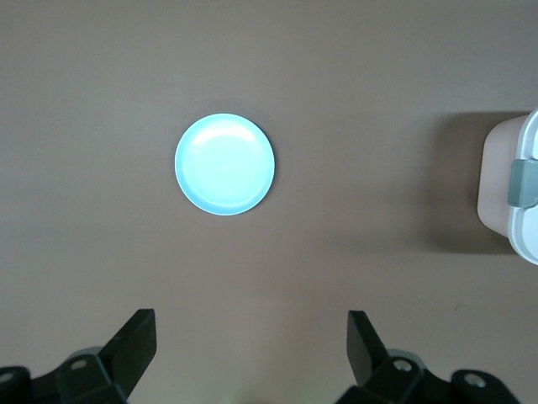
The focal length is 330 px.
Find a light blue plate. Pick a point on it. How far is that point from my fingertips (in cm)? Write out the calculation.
Where the fingertips would meet: pixel (251, 328), depth ≈ 16.4 cm
Light blue plate: pixel (225, 165), depth ≈ 60.8 cm
Forward = object depth − fingertip depth = 60.8 − 16.4 = 44.4 cm
Right of the fingertips ≈ -7.5 cm
Down from the fingertips ≈ -13.7 cm
Total distance = √(forward² + right² + down²) = √(44.4² + (-7.5)² + (-13.7)²) = 47.1 cm
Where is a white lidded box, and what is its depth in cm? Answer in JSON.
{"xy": [514, 194], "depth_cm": 44.2}
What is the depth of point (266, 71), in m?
0.582
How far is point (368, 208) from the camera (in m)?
0.609
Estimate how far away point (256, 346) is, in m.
0.670
